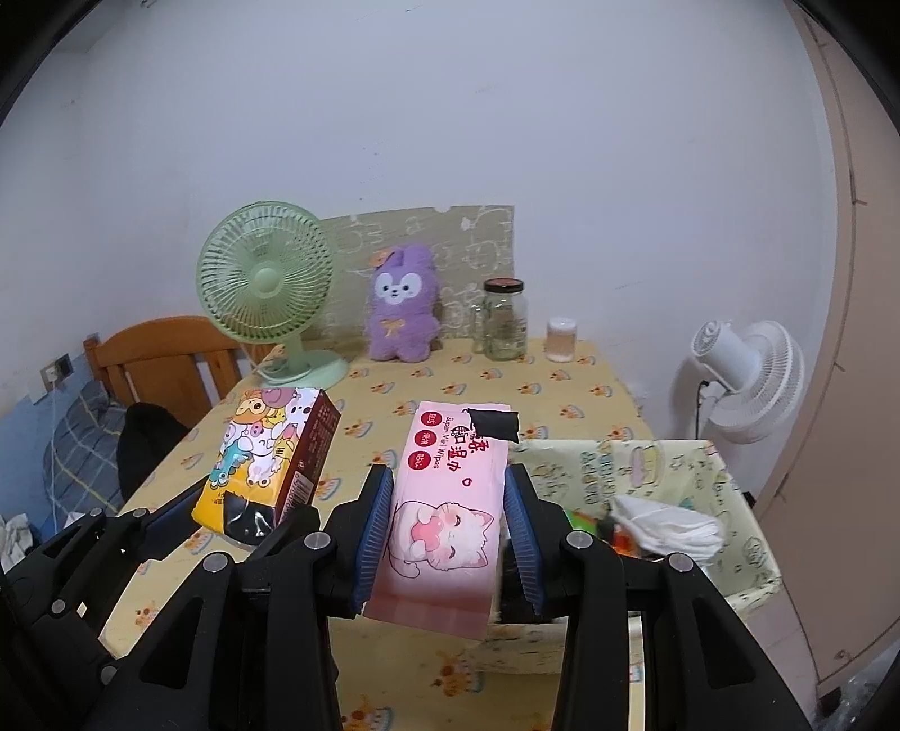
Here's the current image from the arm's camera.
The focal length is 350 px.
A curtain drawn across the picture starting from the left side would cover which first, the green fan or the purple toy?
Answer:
The green fan.
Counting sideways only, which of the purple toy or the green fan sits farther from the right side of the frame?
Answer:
The green fan.
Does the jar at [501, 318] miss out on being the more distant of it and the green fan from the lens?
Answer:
No.
